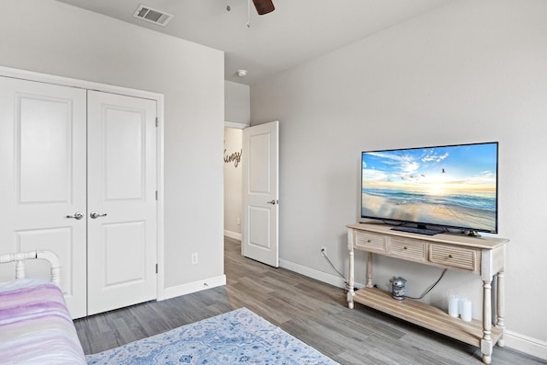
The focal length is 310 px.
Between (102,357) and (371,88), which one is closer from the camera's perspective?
(102,357)

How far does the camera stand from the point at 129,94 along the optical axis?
9.97ft

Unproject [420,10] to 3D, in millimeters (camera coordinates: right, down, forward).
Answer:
(1323, -1547, 2806)

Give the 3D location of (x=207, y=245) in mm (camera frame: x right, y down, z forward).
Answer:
(-768, 736, 3620)

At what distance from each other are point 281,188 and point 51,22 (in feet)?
10.1

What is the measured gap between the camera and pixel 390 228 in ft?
9.10

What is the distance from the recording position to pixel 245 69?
4288mm

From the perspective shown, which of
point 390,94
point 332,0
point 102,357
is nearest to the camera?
point 102,357

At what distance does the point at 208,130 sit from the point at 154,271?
164 cm

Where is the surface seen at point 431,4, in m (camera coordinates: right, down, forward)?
(1.37, -1.55, 2.71)

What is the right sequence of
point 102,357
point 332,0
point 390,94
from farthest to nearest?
1. point 390,94
2. point 332,0
3. point 102,357

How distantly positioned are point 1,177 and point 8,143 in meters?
0.28

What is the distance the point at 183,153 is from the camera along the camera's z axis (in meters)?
3.42

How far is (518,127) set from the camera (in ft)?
7.59

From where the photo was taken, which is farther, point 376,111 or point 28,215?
point 376,111

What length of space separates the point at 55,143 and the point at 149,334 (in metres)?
1.79

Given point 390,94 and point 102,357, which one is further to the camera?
point 390,94

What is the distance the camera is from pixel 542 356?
7.20 feet

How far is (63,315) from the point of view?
4.39ft

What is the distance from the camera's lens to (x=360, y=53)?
3.40 metres

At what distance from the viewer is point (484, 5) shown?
247cm

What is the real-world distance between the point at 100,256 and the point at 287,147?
102 inches

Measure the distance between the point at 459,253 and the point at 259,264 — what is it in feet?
9.44
